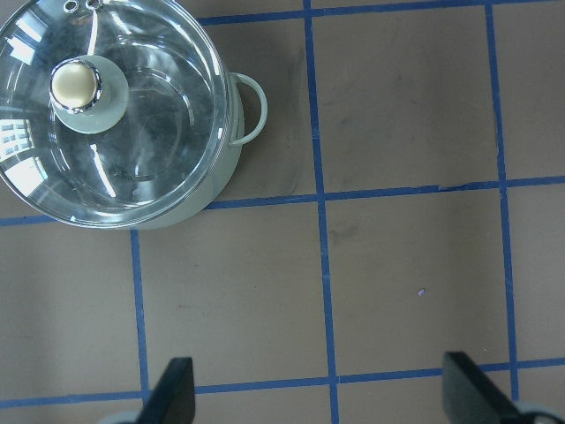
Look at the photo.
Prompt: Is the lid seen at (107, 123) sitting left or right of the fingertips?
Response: Left.

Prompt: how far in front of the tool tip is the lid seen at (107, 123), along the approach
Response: Something like 206 mm.

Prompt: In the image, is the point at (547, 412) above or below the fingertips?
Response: The point at (547, 412) appears below the fingertips in the image.

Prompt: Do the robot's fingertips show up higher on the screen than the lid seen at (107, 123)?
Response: No.

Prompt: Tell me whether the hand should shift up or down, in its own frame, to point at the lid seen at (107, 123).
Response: Go up.

